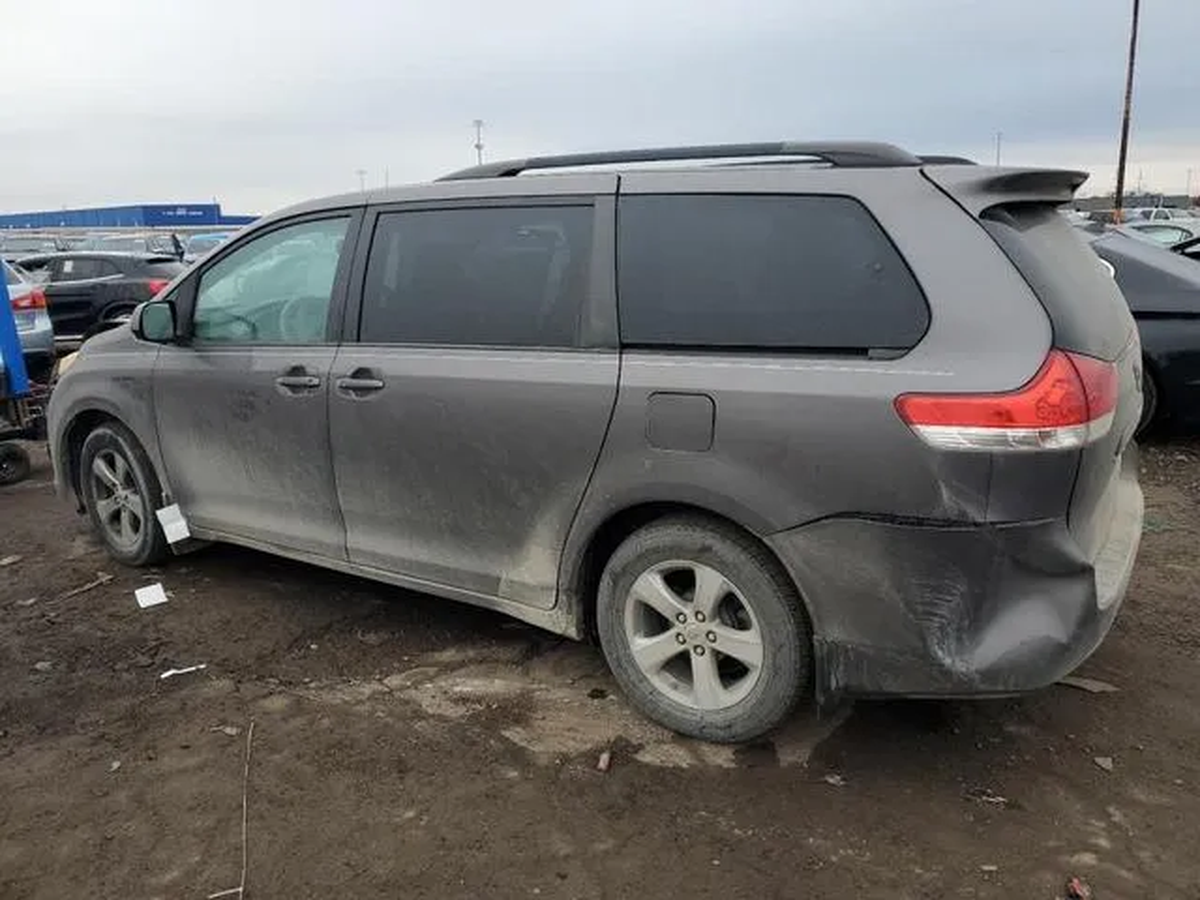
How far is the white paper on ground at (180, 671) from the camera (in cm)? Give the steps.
Edges: (158, 677), (206, 664)
True size ≈ 18.7 cm
Apparent size = sqrt((206 - 158)^2 + (677 - 664)^2) = 50 px
Focal length ≈ 1040 px
Depth = focal length * true size / apparent size = 1040 * 18.7 / 50 = 389.0 cm
